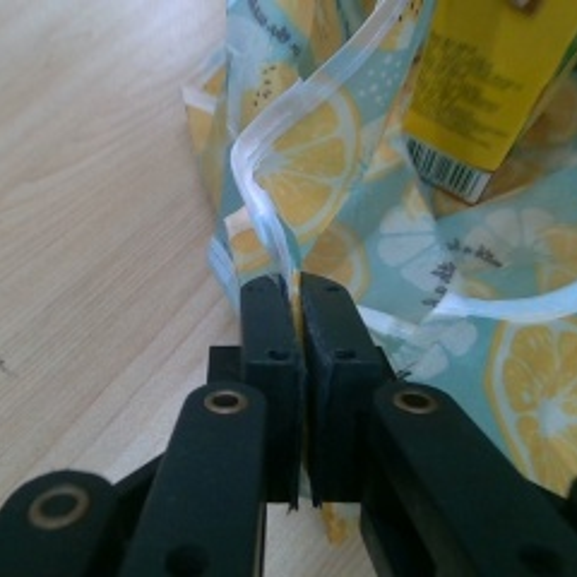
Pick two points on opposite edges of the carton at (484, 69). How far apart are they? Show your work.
Actual span ~ 4.3 cm
Edge pixels: (428, 34), (540, 104)
Span in the image = sqrt((540 - 428)**2 + (104 - 34)**2) = 132 px
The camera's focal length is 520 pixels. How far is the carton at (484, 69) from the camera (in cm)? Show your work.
Depth = focal length * actual span / span in the image = 520 * 4.3 / 132 = 16.9 cm
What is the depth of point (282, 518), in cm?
17.8
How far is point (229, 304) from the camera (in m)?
0.21
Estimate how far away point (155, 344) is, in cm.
20.8
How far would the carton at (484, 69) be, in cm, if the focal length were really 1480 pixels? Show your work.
Depth = focal length * actual span / span in the image = 1480 * 4.3 / 132 = 48.2 cm
